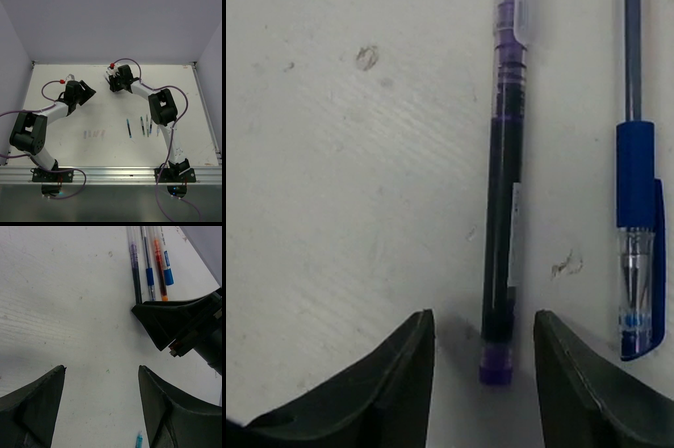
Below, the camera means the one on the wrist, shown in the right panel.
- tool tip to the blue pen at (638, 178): 5.5 cm.
